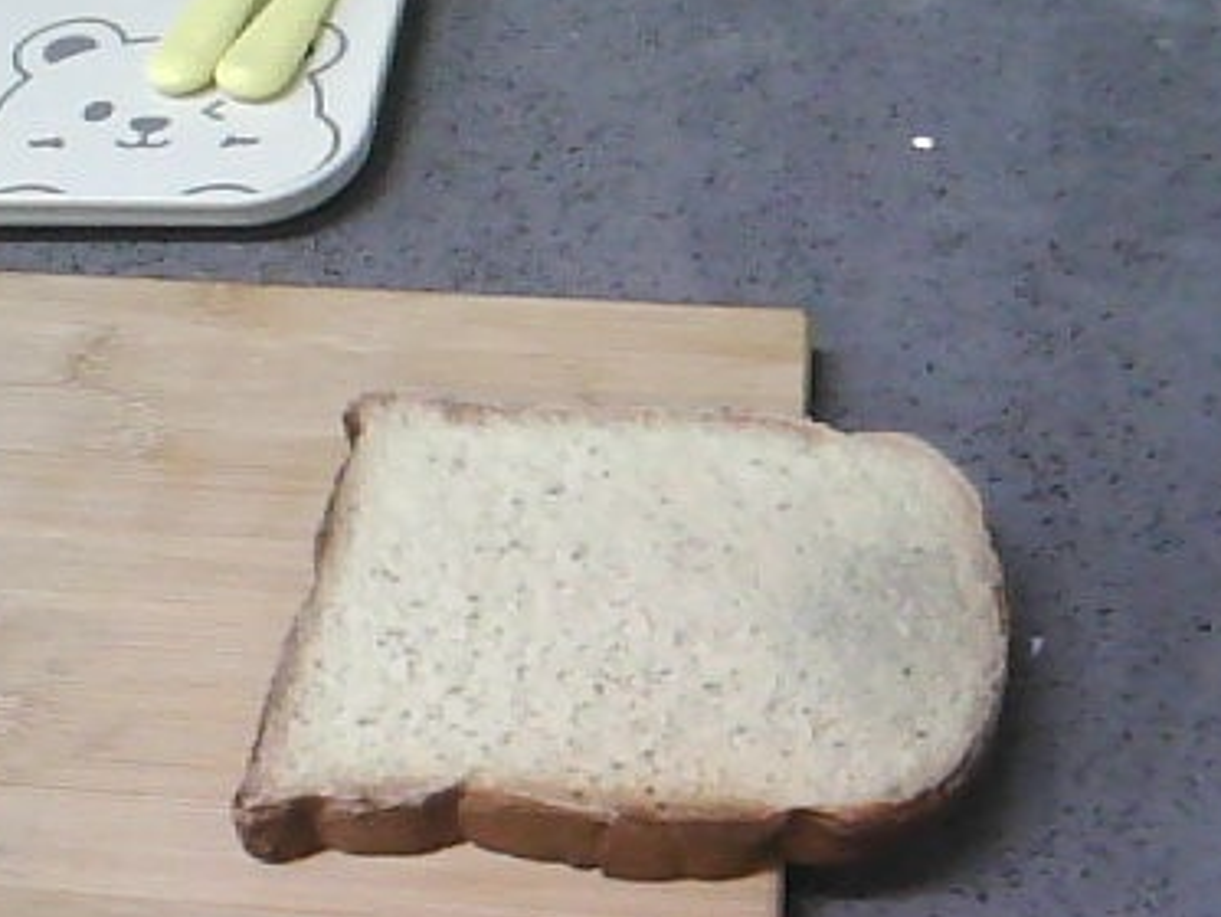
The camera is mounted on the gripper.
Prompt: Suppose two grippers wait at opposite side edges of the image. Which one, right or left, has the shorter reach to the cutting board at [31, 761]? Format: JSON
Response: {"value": "left"}

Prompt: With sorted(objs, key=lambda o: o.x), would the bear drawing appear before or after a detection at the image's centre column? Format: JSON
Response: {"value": "before"}

